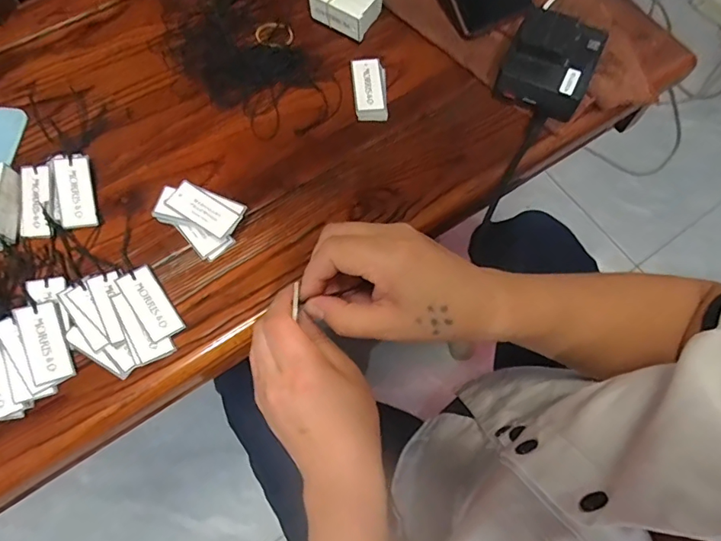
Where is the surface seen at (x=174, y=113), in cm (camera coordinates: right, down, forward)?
(-16.6, -14.0, 44.1)

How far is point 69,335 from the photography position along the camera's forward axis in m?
0.360

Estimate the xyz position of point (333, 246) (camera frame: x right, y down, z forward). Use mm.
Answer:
(-16, -14, 287)

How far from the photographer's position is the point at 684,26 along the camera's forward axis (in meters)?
1.456

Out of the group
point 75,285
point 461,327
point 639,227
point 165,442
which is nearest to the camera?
point 461,327

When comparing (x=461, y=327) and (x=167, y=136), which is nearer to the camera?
(x=461, y=327)

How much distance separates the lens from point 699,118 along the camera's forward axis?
49.69 inches

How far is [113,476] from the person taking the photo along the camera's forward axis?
38.95 inches

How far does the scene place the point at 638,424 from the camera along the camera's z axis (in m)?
0.240

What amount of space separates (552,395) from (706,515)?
0.214 meters

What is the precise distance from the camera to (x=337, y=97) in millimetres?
443

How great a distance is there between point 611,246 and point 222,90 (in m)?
1.054

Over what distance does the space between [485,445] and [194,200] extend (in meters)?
0.289

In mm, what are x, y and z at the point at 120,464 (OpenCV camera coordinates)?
(-484, 390, 995)

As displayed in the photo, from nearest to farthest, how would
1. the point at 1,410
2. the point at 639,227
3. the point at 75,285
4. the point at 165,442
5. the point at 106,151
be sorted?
the point at 1,410 < the point at 75,285 < the point at 106,151 < the point at 165,442 < the point at 639,227

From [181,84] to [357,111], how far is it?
0.164 metres

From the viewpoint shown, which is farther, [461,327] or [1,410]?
[1,410]

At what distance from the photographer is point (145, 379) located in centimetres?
35.8

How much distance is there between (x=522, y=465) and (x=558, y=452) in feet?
0.064

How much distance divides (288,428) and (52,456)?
17.7 cm

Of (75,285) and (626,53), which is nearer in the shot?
(75,285)

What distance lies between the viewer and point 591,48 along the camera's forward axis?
0.419 m

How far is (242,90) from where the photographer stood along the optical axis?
1.464 ft
